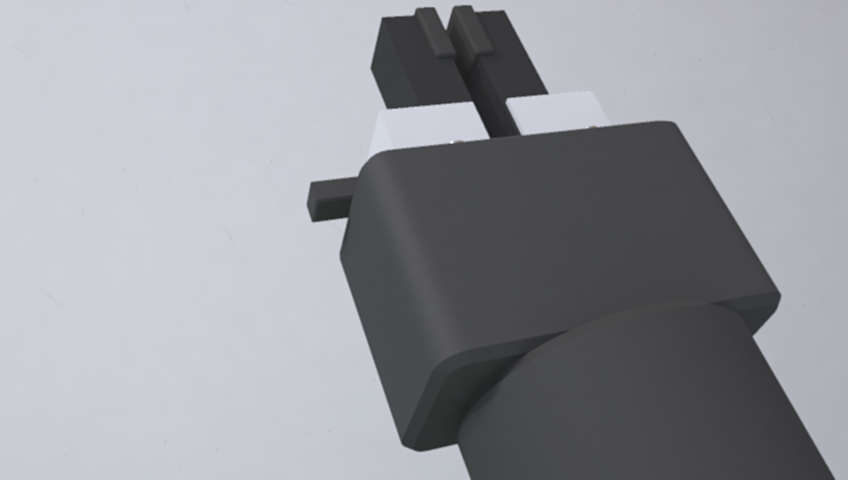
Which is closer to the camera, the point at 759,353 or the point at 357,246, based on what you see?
the point at 759,353

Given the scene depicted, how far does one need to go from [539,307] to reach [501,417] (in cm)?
2.2

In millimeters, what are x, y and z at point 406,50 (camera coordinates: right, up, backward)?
(-4, 47, -240)

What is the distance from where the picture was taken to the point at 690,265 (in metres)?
0.20

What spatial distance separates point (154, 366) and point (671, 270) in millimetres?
1127

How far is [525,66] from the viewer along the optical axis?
0.806ft

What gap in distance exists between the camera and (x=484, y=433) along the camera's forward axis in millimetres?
183

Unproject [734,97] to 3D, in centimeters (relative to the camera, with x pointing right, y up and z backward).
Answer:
(44.8, 20.6, -140.0)

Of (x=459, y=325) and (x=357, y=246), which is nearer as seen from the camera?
(x=459, y=325)

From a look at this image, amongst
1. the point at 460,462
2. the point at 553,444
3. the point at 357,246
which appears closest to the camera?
the point at 553,444

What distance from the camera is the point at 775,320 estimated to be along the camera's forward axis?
127.0cm

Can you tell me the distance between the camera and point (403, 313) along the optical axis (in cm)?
19.0

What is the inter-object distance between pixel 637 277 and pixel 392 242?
0.05m

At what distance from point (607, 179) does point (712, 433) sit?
66 mm

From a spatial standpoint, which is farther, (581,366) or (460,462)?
(460,462)

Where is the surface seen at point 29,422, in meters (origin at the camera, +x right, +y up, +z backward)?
(-0.494, -0.229, -1.214)

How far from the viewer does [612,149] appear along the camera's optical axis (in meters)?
0.22

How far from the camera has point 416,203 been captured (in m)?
0.20

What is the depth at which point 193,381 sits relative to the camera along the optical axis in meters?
1.24

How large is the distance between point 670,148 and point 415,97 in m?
0.06

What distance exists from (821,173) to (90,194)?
101.5 cm

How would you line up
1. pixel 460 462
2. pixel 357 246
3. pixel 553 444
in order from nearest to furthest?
pixel 553 444 → pixel 357 246 → pixel 460 462

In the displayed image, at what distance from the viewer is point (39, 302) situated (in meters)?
1.27
